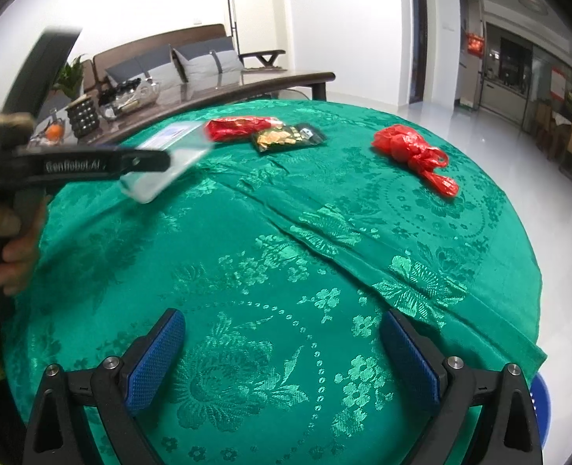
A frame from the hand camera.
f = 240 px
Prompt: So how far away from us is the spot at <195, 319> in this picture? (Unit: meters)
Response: 0.118 meters

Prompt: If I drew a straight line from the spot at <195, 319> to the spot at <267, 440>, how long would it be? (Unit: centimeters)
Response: 7.4 centimeters

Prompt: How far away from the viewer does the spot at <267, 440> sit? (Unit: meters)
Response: 0.071 meters

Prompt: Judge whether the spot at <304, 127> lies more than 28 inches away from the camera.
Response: No

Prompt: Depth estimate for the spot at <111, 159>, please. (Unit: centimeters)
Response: 12.3 centimeters

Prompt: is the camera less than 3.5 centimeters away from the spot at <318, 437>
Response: No

